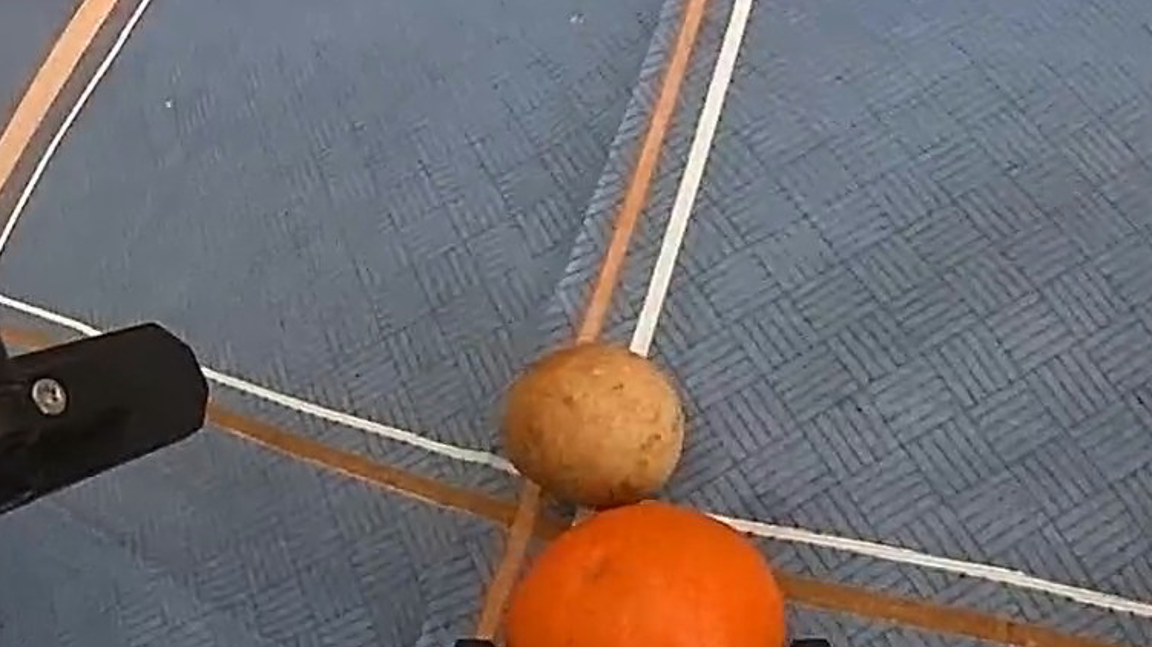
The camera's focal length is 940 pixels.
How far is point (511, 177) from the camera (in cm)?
17.7
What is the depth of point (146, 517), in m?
0.172
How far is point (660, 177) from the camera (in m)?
0.164
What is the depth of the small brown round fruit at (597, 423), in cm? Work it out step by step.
Actual size ≈ 2.6 cm
Endpoints: (501, 442), (682, 408)
Size in the image = √((682 − 501)² + (442 − 408)²) = 184 px
Distance from the camera = focal length × actual size / size in the image = 940 × 2.6 / 184 = 13.3 cm
